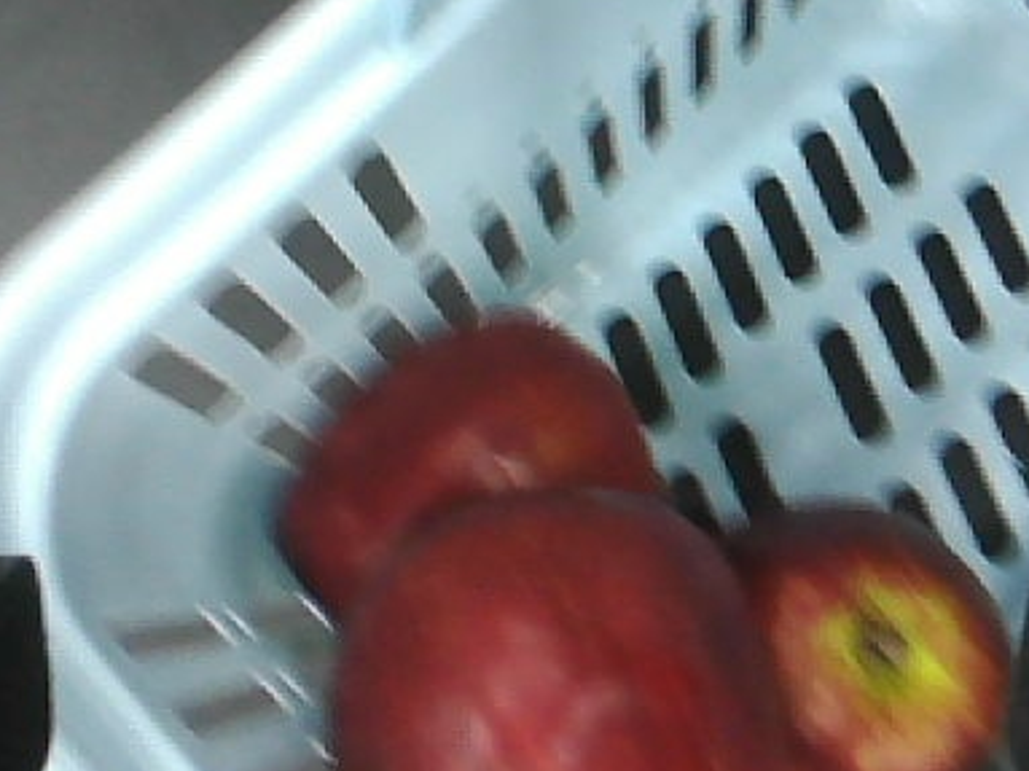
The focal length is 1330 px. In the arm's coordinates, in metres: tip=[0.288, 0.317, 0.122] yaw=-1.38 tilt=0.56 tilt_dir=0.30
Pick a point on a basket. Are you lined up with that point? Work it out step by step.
Basket: at (904, 79)
Spot straight below the gripper: (567, 616)
Gap right in the image ≈ 0.085 m
Gap up in the image ≈ 0.136 m
Image right, in the arm's axes = (cos(yaw), sin(yaw)) = (cos(-1.38), sin(-1.38)) = (0.190, -0.982)
Image up, in the arm's axes = (-sin(yaw), cos(yaw)) = (0.982, 0.190)
Move = gap right × image right + gap up × image up = 0.085 × (0.190, -0.982) + 0.136 × (0.982, 0.190) = (0.150, -0.058) m
New position = tip + move = (0.288, 0.317) + (0.150, -0.058) = (0.438, 0.259) m
Length of the move = √(0.150² + (-0.058)²) = 0.161 m
Lined up (within 0.02 m)? 0.161 ≥ 0.02, so no
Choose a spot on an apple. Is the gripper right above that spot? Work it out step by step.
Apple: at (557, 705)
Spot straight below the gripper: (567, 616)
Gap right in the image ≈ -0.001 m
Gap up in the image ≈ -0.013 m
Image right, in the arm's axes = (cos(yaw), sin(yaw)) = (cos(-1.38), sin(-1.38)) = (0.190, -0.982)
Image up, in the arm's axes = (-sin(yaw), cos(yaw)) = (0.982, 0.190)
Move = gap right × image right + gap up × image up = -0.001 × (0.190, -0.982) + (-0.013) × (0.982, 0.190) = (-0.013, -0.001) m
New position = tip + move = (0.288, 0.317) + (-0.013, -0.001) = (0.275, 0.316) m
Length of the move = √((-0.013)² + (-0.001)²) = 0.013 m
Lined up (within 0.02 m)? 0.013 < 0.02, so yes
